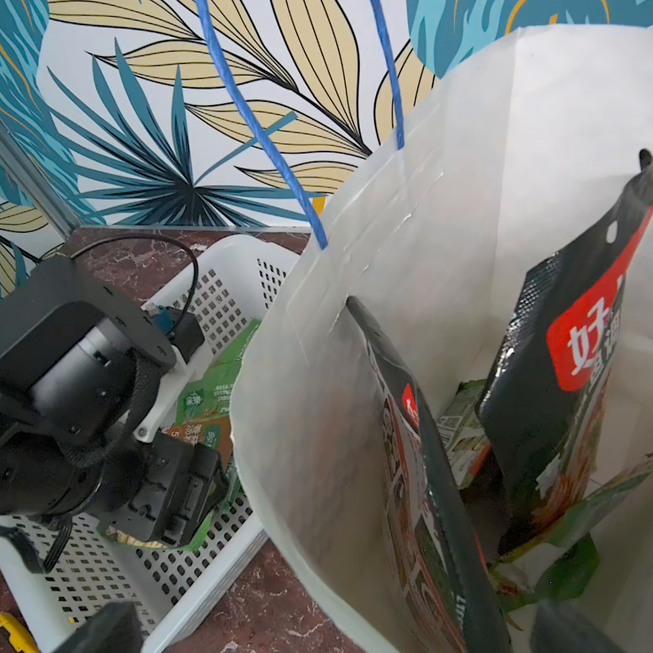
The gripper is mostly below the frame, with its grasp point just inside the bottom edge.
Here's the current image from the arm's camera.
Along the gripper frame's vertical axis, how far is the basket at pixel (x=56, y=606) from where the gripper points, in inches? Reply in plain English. The up/down move of the end effector in its own frame that lines it up with the basket at pixel (x=56, y=606) is 7.7 inches down.
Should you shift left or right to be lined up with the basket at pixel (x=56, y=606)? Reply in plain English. Relative to the gripper, the basket at pixel (x=56, y=606) is on the left.
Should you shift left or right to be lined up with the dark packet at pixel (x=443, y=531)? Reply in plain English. Relative to the gripper, the dark packet at pixel (x=443, y=531) is on the right.
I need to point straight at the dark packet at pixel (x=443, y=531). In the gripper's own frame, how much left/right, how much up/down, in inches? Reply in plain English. The in-plane displacement from the gripper axis to the dark packet at pixel (x=443, y=531) amounts to 1.4 inches to the right and 0.8 inches down.
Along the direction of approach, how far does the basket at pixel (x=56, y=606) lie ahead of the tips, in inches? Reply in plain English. For the fingertips to be even with the basket at pixel (x=56, y=606), the arm must advance 5.9 inches.
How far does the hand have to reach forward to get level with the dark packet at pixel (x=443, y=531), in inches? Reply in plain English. In the pointing direction, the distance still to close between the jaws and the dark packet at pixel (x=443, y=531) is 1.8 inches.
